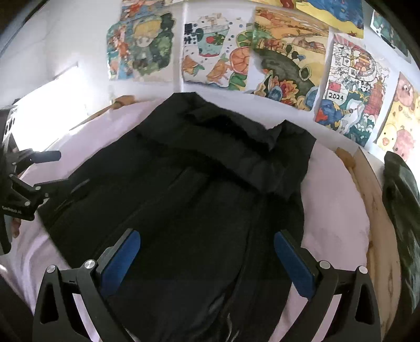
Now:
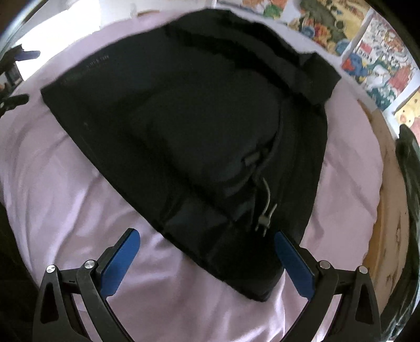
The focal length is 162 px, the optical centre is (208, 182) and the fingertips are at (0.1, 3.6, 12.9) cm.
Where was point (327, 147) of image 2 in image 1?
[303, 242]
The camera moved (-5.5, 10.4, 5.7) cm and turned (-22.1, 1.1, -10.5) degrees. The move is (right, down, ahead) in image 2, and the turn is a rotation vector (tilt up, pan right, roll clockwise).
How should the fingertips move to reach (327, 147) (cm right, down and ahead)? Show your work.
In image 1: (303, 242)
Lens distortion: too large to triangulate
Estimated depth ≈ 21.4 cm
Right of the camera ≈ 20.3 cm
Down from the camera ≈ -5.8 cm
Offset = (right, down, depth) - fingertips = (20.3, -5.8, 21.4) - (0.1, 3.6, 12.9) = (20.2, -9.4, 8.5) cm
If I closed now, would that point be between the fingertips? no
